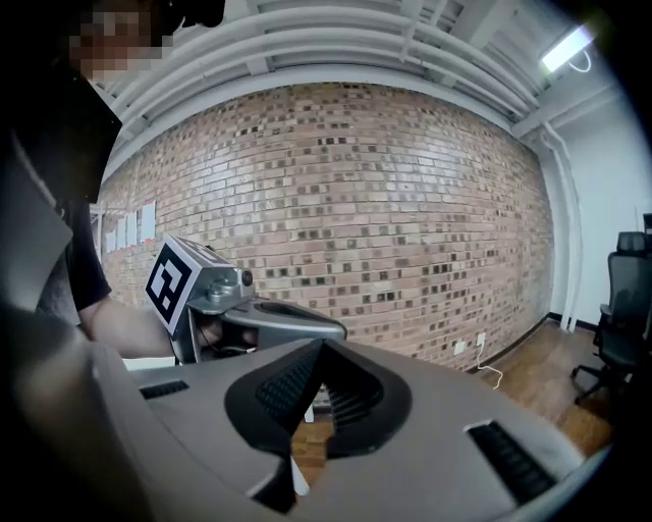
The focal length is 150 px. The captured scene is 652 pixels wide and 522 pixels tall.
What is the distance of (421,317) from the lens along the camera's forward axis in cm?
78.7

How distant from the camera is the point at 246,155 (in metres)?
0.751

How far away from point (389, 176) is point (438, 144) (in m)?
0.517

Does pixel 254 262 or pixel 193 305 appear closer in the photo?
pixel 193 305

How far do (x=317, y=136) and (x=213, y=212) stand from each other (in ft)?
2.457

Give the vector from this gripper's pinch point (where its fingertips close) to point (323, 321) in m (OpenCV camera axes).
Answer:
(0.006, 0.000, 0.018)

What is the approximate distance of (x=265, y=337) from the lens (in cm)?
10.5

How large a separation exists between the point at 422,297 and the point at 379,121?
1105mm

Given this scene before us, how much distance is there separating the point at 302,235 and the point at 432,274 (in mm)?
766

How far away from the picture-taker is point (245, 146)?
0.748 m

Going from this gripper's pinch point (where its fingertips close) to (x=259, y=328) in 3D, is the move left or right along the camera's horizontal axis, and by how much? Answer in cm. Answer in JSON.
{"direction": "left", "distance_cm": 4.3}

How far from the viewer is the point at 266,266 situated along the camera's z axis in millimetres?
775

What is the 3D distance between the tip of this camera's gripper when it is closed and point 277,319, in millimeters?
31

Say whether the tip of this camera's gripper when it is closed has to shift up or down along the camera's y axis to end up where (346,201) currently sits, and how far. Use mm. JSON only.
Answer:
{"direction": "up", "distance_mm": 354}

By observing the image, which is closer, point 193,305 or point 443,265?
point 193,305

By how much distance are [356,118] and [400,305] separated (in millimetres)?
1149

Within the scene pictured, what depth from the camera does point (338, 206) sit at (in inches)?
30.15

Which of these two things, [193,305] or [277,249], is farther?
[277,249]

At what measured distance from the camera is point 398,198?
0.765 metres

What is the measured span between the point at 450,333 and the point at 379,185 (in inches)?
41.22

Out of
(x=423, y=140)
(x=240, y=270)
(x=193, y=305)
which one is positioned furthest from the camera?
(x=423, y=140)

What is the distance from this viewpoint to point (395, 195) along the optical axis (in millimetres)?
764

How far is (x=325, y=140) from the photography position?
2.464 feet

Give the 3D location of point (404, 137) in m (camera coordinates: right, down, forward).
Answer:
(0.501, -0.768, 0.751)

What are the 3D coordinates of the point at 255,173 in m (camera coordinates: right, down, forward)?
(-0.393, -0.480, 0.756)

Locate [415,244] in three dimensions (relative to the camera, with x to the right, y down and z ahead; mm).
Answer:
(495, -83, 773)

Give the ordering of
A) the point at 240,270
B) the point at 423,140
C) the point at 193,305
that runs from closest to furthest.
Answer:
1. the point at 193,305
2. the point at 240,270
3. the point at 423,140
